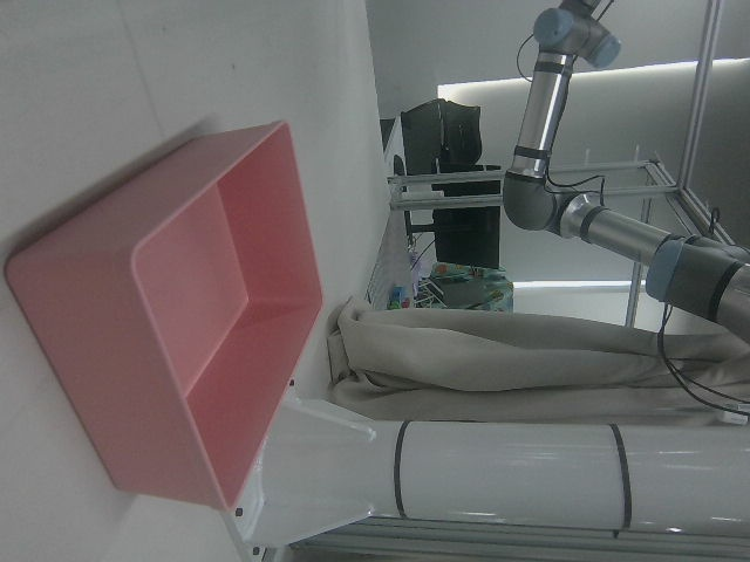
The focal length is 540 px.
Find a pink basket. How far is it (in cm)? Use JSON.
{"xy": [69, 351], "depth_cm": 36.7}
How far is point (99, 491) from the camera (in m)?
0.426
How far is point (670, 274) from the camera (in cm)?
96.7
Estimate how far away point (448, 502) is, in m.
0.647
